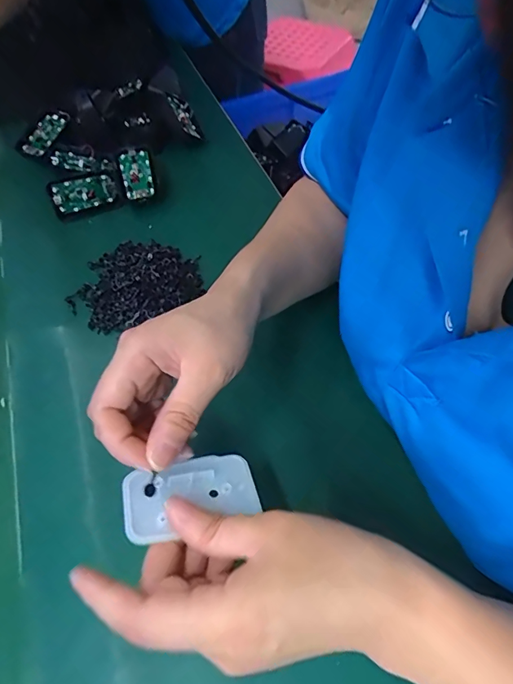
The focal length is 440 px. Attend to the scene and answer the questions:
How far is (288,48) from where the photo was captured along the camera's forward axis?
1236 millimetres

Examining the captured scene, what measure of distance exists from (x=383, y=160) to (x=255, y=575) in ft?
0.679

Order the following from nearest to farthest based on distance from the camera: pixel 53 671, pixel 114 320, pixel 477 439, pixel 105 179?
pixel 477 439 → pixel 53 671 → pixel 114 320 → pixel 105 179

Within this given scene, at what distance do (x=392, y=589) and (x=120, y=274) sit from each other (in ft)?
1.089

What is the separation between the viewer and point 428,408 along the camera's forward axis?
0.222 metres

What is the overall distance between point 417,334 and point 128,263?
28.7 centimetres

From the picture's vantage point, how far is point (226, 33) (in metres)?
0.750

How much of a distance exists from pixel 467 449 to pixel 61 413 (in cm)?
29.1

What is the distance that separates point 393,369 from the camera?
0.762 feet

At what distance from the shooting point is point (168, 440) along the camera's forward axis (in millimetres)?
226

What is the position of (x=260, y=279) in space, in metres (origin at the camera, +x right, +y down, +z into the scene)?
(0.002, -0.040, 0.277)

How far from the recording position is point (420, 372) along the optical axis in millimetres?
217

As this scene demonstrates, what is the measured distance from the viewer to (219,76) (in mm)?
772

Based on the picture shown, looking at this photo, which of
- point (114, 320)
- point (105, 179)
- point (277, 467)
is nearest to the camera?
point (277, 467)

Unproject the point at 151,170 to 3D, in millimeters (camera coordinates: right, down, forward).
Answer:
(-114, -187, 473)

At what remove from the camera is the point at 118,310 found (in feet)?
1.270

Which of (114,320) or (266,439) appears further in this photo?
(114,320)

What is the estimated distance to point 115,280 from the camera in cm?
40.1

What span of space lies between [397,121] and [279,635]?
0.780 feet

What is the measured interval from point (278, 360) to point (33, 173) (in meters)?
0.375

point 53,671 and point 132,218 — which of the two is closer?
point 53,671

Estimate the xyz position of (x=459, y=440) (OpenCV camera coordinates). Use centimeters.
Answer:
(9.7, 4.7, 20.8)

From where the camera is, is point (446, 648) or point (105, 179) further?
point (105, 179)
